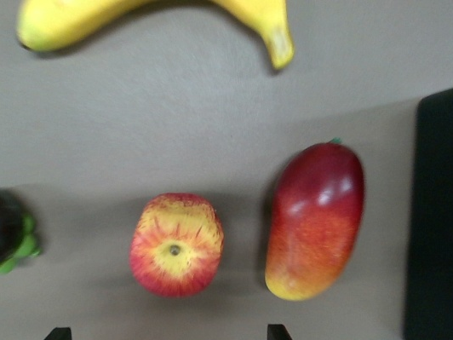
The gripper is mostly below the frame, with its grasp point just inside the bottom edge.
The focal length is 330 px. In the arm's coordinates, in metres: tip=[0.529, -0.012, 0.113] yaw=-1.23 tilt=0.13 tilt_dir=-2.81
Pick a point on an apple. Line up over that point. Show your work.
Apple: pixel (177, 243)
Going straight down, the gripper lands at: (177, 283)
Offset right in the image ~ 0.001 m
Offset up in the image ~ 0.028 m
Image right, in the arm's axes = (cos(yaw), sin(yaw)) = (cos(-1.23), sin(-1.23)) = (0.334, -0.942)
Image up, in the arm's axes = (-sin(yaw), cos(yaw)) = (0.942, 0.334)
Move = offset right * image right + offset up * image up = 0.001 * (0.334, -0.942) + 0.028 * (0.942, 0.334) = (0.027, 0.008) m
Goal = tip + move = (0.529, -0.012) + (0.027, 0.008) = (0.556, -0.004) m
Length of the move = sqrt(0.027**2 + 0.008**2) = 0.028 m
Already lined up (within 0.02 m)? 0.028 >= 0.02, so no
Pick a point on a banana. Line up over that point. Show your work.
Banana: pixel (50, 25)
Going straight down, the gripper lands at: (177, 283)
Offset right in the image ~ -0.080 m
Offset up in the image ~ 0.170 m
Image right, in the arm's axes = (cos(yaw), sin(yaw)) = (cos(-1.23), sin(-1.23)) = (0.334, -0.942)
Image up, in the arm's axes = (-sin(yaw), cos(yaw)) = (0.942, 0.334)
Move = offset right * image right + offset up * image up = -0.080 * (0.334, -0.942) + 0.170 * (0.942, 0.334) = (0.133, 0.132) m
Goal = tip + move = (0.529, -0.012) + (0.133, 0.132) = (0.662, 0.120) m
Length of the move = sqrt(0.133**2 + 0.132**2) = 0.187 m
Already lined up (within 0.02 m)? 0.187 >= 0.02, so no
